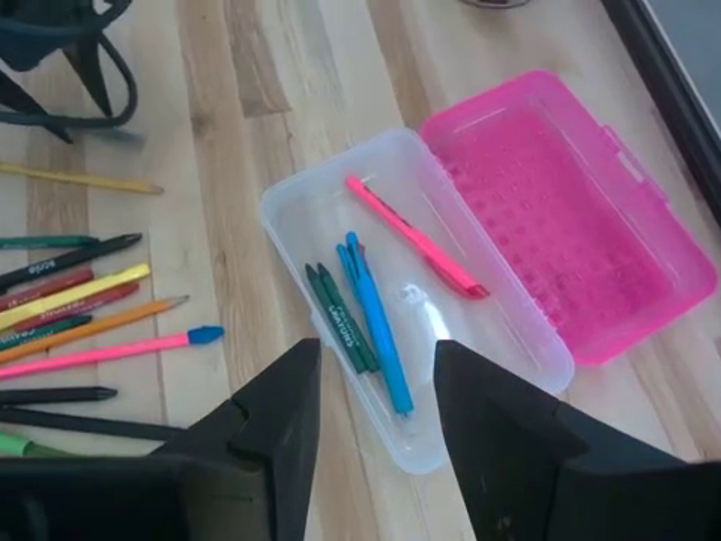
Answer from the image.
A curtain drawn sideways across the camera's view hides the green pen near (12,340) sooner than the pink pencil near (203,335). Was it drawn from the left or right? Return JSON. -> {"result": "left"}
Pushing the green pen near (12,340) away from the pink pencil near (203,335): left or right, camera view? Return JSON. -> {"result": "left"}
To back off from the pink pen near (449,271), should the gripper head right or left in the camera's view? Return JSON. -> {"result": "left"}
